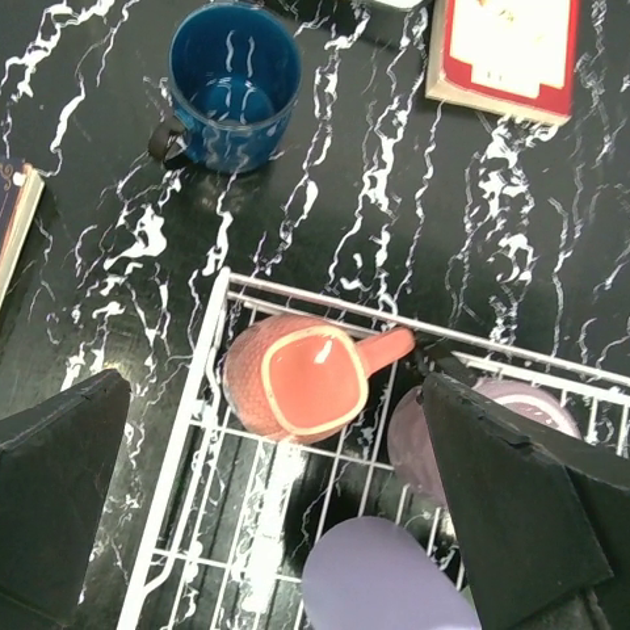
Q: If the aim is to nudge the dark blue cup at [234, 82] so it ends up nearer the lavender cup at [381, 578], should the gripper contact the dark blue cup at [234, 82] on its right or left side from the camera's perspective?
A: left
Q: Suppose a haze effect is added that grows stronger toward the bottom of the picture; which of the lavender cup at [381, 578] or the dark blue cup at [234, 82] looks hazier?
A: the lavender cup
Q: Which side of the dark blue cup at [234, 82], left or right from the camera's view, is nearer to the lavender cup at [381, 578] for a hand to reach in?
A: right
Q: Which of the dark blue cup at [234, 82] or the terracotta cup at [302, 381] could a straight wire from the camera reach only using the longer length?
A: the dark blue cup
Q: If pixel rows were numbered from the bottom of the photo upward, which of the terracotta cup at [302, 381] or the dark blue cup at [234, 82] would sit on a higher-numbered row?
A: the dark blue cup
